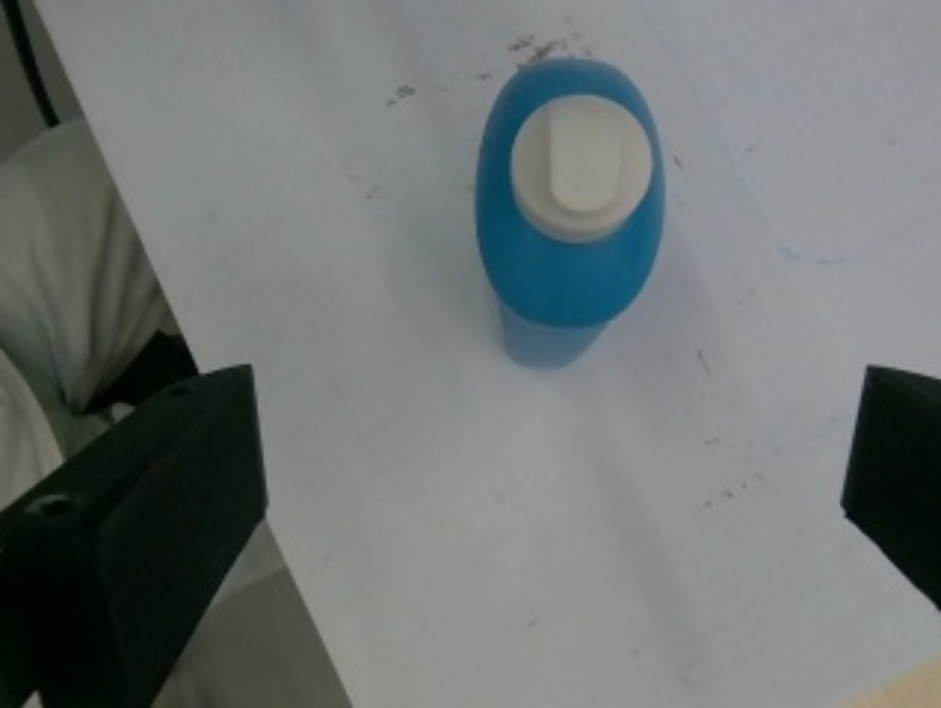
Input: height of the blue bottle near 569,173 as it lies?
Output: Roughly 19.7 centimeters
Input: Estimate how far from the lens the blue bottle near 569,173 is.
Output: Roughly 14.0 centimeters
